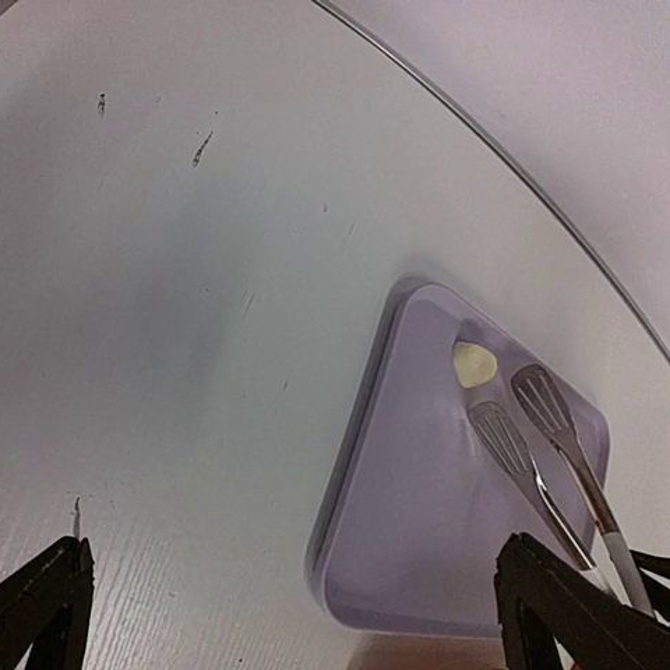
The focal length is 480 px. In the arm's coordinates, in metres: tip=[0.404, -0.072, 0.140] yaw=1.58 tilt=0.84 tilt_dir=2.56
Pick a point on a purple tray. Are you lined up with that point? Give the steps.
Purple tray: pixel (422, 510)
Going straight down, the gripper lands at: (144, 496)
Gap right in the image ≈ 0.169 m
Gap up in the image ≈ -0.020 m
Image right, in the arm's axes = (cos(yaw), sin(yaw)) = (cos(1.58), sin(1.58)) = (-0.009, 1.000)
Image up, in the arm's axes = (-sin(yaw), cos(yaw)) = (-1.000, -0.009)
Move = gap right × image right + gap up × image up = 0.169 × (-0.009, 1.000) + (-0.020) × (-1.000, -0.009) = (0.018, 0.169) m
New position = tip + move = (0.404, -0.072) + (0.018, 0.169) = (0.422, 0.097) m
Length of the move = √(0.018² + 0.169²) = 0.170 m
Lined up (within 0.02 m)? 0.170 ≥ 0.02, so no
